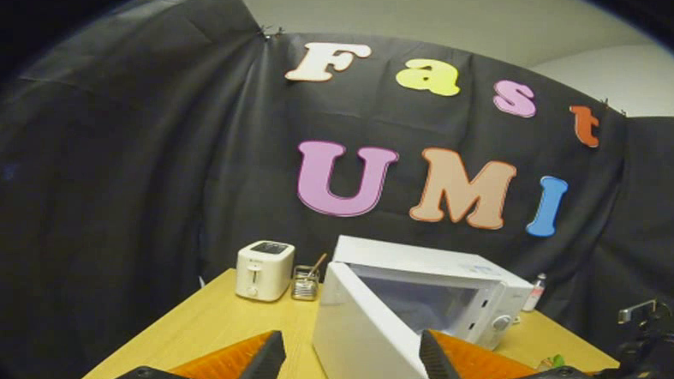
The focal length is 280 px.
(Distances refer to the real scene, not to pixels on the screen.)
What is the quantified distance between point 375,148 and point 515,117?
565 mm

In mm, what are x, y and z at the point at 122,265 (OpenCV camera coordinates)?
(-624, 206, 580)

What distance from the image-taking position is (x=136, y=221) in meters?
0.632

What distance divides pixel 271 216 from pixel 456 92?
32.45 inches

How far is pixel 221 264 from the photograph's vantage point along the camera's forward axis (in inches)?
35.20

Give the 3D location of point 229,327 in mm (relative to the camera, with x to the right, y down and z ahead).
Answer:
(-248, 336, 502)

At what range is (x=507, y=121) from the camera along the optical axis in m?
0.847

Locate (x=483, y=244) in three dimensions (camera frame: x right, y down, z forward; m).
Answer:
(0.491, 0.195, 0.804)

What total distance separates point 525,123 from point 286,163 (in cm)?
89.3

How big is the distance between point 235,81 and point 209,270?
79.1 centimetres

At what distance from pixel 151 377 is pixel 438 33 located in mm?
1426

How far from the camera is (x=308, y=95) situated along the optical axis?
895 millimetres

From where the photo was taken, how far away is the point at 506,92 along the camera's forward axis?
0.851 m

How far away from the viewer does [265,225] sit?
89.0 cm

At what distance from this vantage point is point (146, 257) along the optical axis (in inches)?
26.51

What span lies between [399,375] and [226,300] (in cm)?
57.8

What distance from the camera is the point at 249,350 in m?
0.099

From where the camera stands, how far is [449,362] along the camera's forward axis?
0.279 feet
